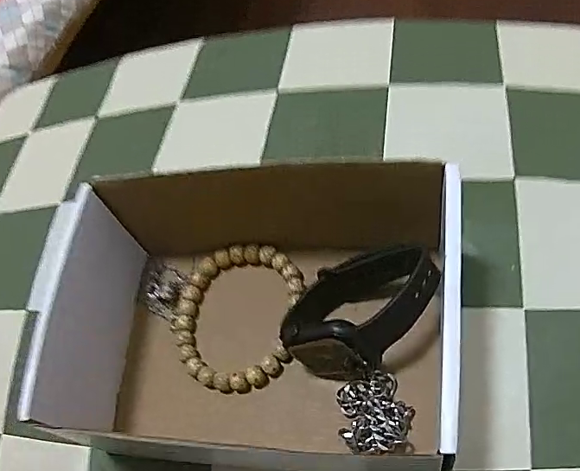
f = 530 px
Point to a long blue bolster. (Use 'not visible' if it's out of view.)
not visible
